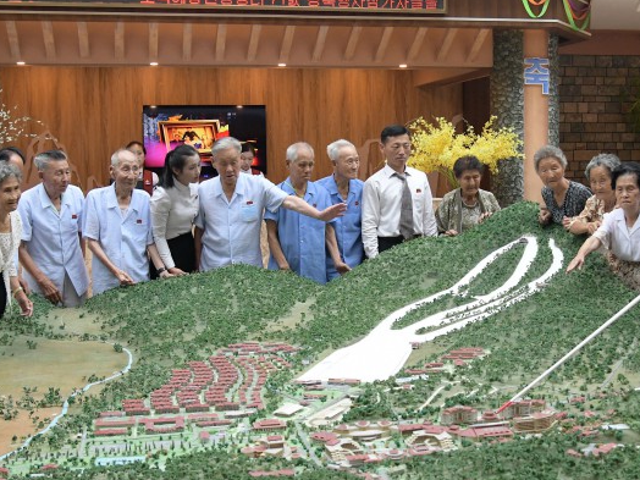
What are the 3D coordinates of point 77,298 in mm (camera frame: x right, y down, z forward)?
(-1446, 349, 5540)

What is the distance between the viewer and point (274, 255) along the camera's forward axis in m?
6.08

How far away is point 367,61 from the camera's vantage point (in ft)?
33.4

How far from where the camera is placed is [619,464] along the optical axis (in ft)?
8.27

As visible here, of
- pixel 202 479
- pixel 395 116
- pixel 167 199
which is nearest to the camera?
pixel 202 479

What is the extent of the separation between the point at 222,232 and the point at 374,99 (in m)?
7.21

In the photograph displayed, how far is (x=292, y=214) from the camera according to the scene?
20.0 ft

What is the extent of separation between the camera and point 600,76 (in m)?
12.6

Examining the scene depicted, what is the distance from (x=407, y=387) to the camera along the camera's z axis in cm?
334

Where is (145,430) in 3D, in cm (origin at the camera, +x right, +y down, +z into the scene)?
(-57, 62, 304)

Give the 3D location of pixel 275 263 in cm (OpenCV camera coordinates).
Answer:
(-30, 16, 623)

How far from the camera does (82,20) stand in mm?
8448

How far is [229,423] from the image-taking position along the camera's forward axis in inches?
122

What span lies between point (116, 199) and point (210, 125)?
663 centimetres

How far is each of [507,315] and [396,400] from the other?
3.49ft

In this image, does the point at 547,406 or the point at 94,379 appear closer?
the point at 547,406

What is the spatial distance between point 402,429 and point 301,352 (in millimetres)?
1139

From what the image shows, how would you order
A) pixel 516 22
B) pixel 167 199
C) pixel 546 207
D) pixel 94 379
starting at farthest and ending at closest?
1. pixel 516 22
2. pixel 167 199
3. pixel 546 207
4. pixel 94 379

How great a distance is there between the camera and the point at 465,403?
3129mm

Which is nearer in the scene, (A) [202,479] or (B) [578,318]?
(A) [202,479]

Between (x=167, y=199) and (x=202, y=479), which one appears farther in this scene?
(x=167, y=199)

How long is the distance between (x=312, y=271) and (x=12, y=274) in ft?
6.56

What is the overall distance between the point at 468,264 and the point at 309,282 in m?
1.03
